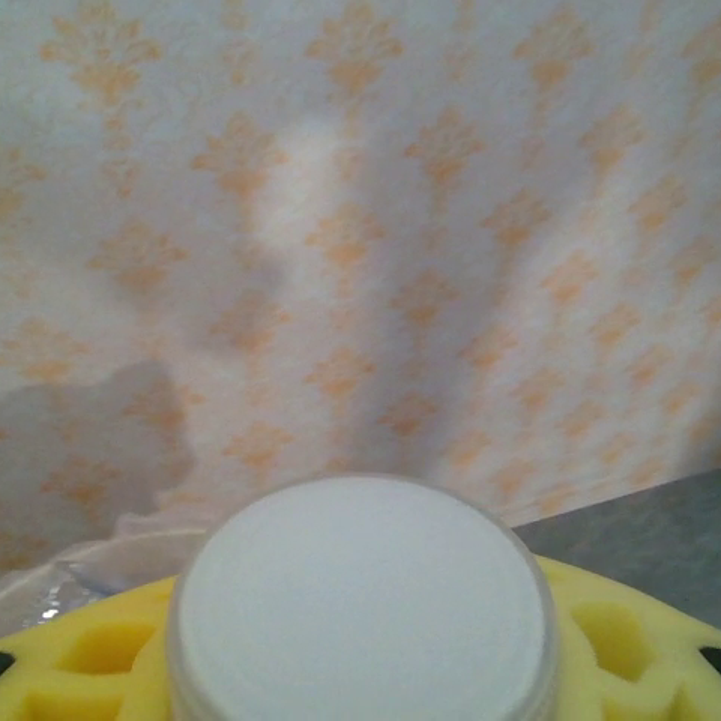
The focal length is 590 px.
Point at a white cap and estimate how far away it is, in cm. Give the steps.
Position in the image: (355, 597)
Edges: (173, 598), (549, 598)
Apparent size = 549 − 173 = 376 px
True size ≈ 4.2 cm
Depth = focal length × true size / apparent size = 590 × 4.2 / 376 = 6.6 cm
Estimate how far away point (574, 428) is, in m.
0.655
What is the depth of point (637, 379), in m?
0.641
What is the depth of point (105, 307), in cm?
39.3
